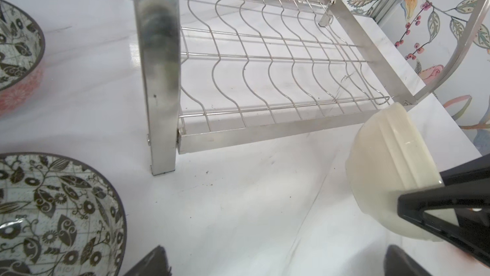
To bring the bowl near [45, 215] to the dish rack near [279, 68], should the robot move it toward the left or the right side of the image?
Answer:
Right.
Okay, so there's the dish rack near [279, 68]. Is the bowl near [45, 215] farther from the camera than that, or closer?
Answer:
Closer.
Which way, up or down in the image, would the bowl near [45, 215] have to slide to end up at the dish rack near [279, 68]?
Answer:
Up.
